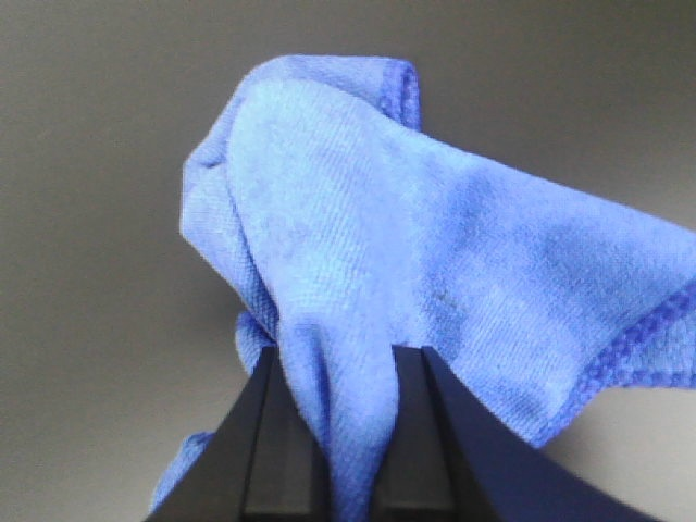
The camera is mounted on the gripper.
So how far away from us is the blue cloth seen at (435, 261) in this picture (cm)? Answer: 14.7 cm.
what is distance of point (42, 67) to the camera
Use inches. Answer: Maybe 7.3 in.
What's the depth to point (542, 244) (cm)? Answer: Close to 14.5 cm.
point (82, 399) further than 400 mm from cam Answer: No.
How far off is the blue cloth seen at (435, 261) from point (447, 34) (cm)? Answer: The distance is about 6.9 cm.
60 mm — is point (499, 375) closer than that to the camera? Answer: No.
